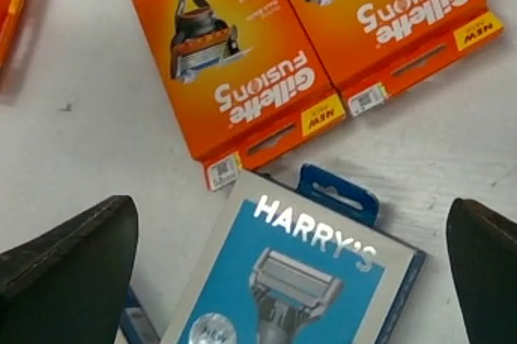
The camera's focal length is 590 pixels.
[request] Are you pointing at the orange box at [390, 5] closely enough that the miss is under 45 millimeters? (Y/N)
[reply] N
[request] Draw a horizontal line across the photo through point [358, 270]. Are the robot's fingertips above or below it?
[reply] above
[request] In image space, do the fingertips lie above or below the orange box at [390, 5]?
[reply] below
